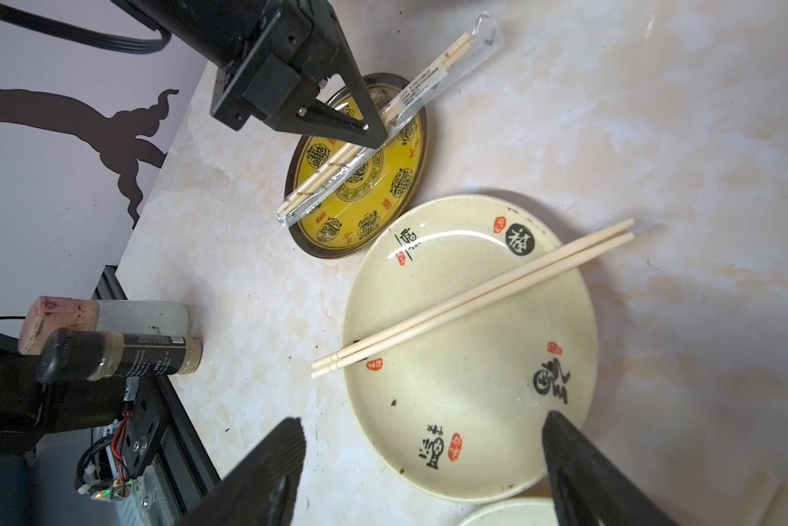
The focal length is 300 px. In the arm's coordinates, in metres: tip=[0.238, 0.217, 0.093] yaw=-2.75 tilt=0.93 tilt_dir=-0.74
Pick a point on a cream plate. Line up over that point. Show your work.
Cream plate: at (454, 397)
Where the gripper would land: (498, 412)
Gap right in the picture ≈ -0.025 m
Gap up in the picture ≈ 0.006 m
Picture right, in the arm's axes = (cos(yaw), sin(yaw)) = (cos(-2.75), sin(-2.75)) = (-0.924, -0.382)
Picture up, in the arm's axes = (-sin(yaw), cos(yaw)) = (0.382, -0.924)
Move = gap right × picture right + gap up × picture up = -0.025 × (-0.924, -0.382) + 0.006 × (0.382, -0.924) = (0.025, 0.004) m
Target = tip + move = (0.238, 0.217) + (0.025, 0.004) = (0.263, 0.221) m
Length of the move = √(0.025² + 0.004²) = 0.025 m
Lined up to begin with (within 0.02 m)? 0.025 ≥ 0.02, so no
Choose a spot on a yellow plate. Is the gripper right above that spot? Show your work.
Yellow plate: at (373, 196)
Where the gripper would land: (498, 412)
Gap right in the picture ≈ -0.086 m
Gap up in the picture ≈ 0.142 m
Picture right, in the arm's axes = (cos(yaw), sin(yaw)) = (cos(-2.75), sin(-2.75)) = (-0.924, -0.382)
Picture up, in the arm's axes = (-sin(yaw), cos(yaw)) = (0.382, -0.924)
Move = gap right × picture right + gap up × picture up = -0.086 × (-0.924, -0.382) + 0.142 × (0.382, -0.924) = (0.134, -0.098) m
Target = tip + move = (0.238, 0.217) + (0.134, -0.098) = (0.372, 0.119) m
Length of the move = √(0.134² + (-0.098)²) = 0.166 m
Lined up (within 0.02 m)? 0.166 ≥ 0.02, so no
